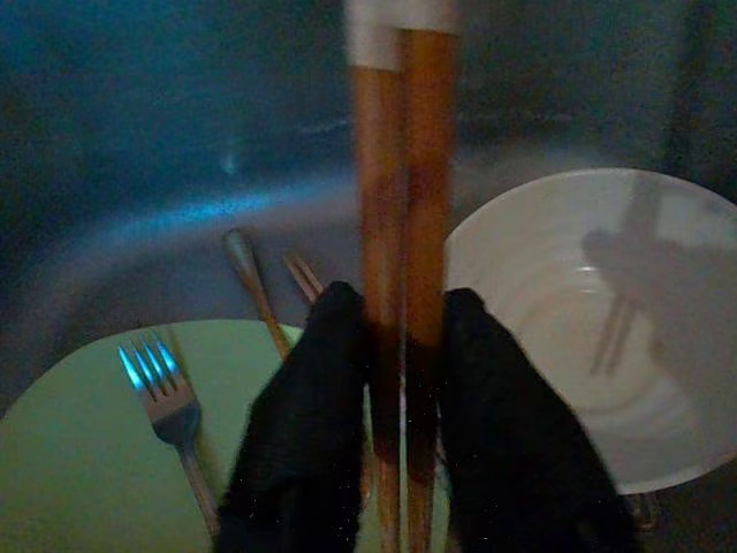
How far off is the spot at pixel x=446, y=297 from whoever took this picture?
0.090 m
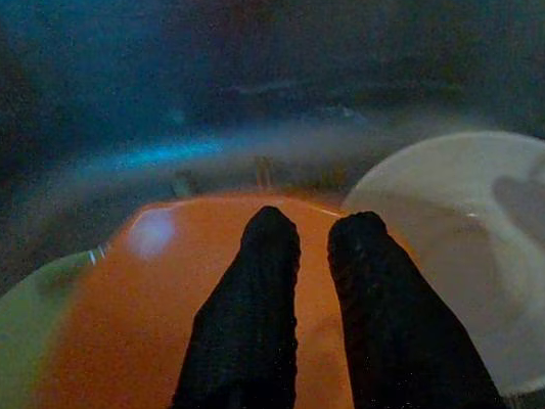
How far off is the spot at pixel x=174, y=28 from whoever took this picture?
0.280 m
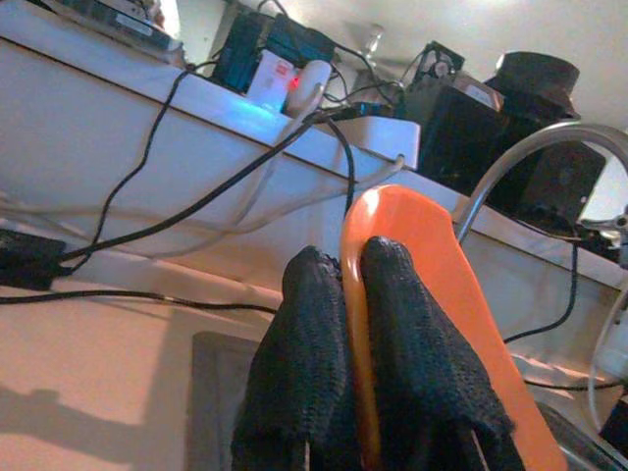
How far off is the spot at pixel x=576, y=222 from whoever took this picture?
0.651 m
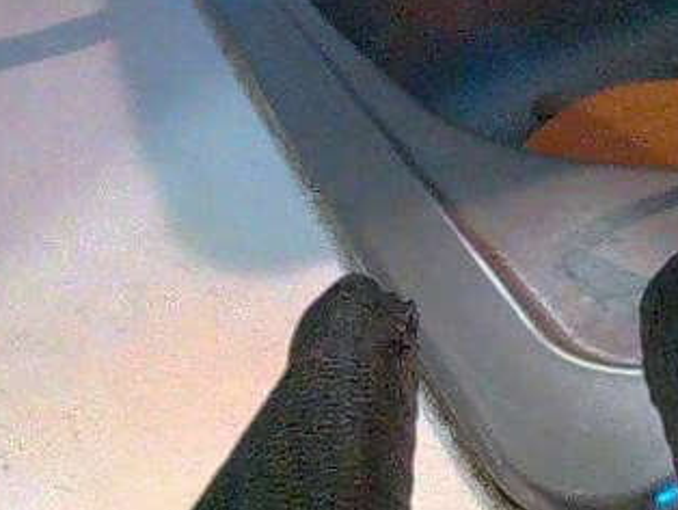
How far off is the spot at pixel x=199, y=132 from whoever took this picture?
0.261 m
